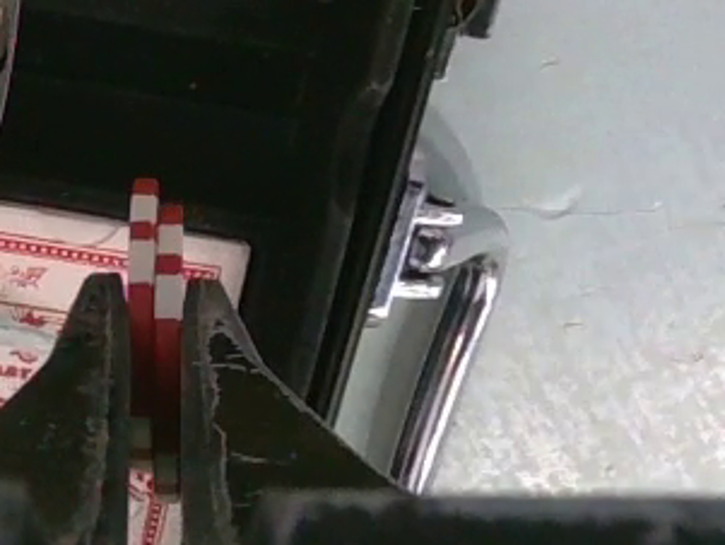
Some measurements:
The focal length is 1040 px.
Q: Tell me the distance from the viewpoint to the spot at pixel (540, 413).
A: I'd estimate 25.4 cm.
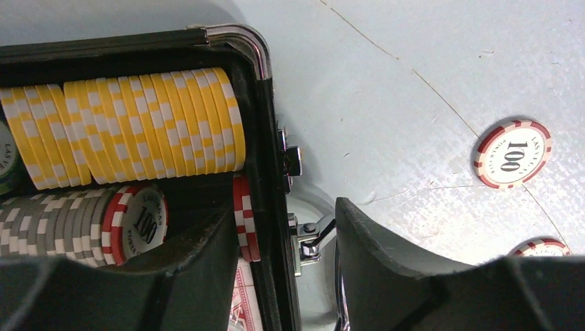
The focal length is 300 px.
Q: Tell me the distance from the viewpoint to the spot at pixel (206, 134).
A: I'd estimate 9.8 cm.
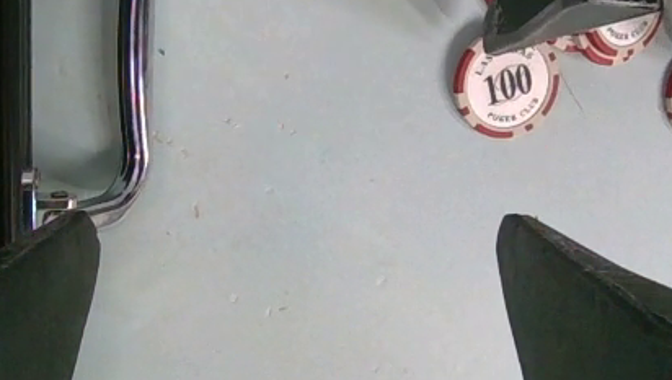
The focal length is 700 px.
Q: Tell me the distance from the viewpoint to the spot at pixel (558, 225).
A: I'd estimate 27.5 cm.
